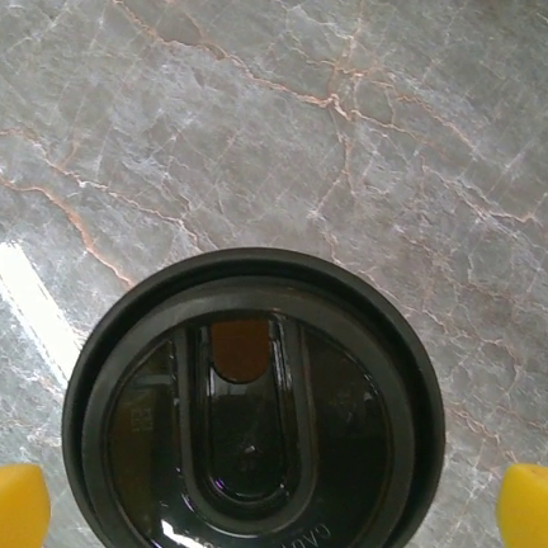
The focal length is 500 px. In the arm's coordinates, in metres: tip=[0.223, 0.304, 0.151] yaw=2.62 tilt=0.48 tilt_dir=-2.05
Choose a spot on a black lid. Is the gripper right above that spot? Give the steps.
Black lid: at (253, 419)
Where the gripper would land: (273, 452)
Offset right in the image: about -0.005 m
Offset up in the image: about 0.007 m
Image right, in the arm's axes = (cos(yaw), sin(yaw)) = (cos(2.62), sin(2.62)) = (-0.867, 0.498)
Image up, in the arm's axes = (-sin(yaw), cos(yaw)) = (-0.498, -0.867)
Move = offset right * image right + offset up * image up = -0.005 * (-0.867, 0.498) + 0.007 * (-0.498, -0.867) = (0.001, -0.009) m
New position = tip + move = (0.223, 0.304) + (0.001, -0.009) = (0.224, 0.295) m
Distance to move = sqrt(0.001^2 + (-0.009)^2) = 0.009 m
Lined up (within 0.02 m)? 0.009 < 0.02, so yes
